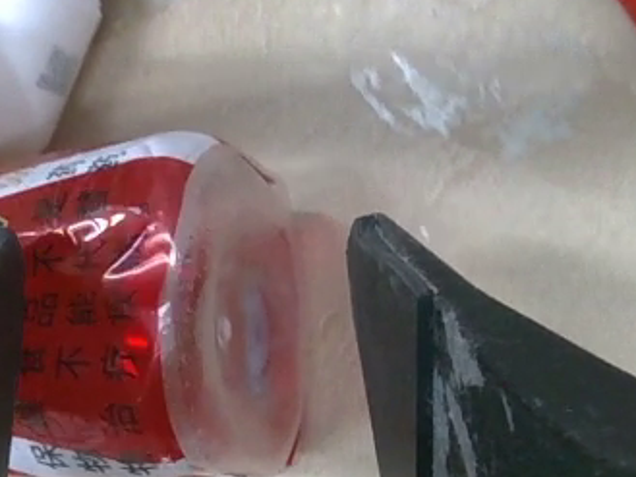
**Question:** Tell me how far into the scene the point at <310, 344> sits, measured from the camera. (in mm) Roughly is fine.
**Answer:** roughly 210 mm

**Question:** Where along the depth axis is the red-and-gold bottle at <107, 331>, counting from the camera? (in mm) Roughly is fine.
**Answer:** roughly 136 mm

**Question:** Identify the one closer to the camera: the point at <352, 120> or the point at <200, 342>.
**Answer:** the point at <200, 342>

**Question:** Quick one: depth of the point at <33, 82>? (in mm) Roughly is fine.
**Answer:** roughly 208 mm

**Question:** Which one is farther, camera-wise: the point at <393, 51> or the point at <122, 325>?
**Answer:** the point at <393, 51>

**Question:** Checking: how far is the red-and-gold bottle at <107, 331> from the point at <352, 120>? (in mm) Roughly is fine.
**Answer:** roughly 106 mm

